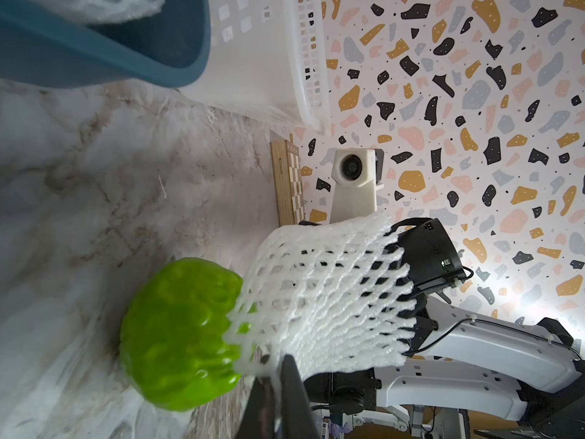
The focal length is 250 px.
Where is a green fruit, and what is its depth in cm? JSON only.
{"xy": [177, 359], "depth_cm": 11.1}
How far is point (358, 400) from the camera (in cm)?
39.1
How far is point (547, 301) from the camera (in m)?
0.62
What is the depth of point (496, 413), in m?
0.35
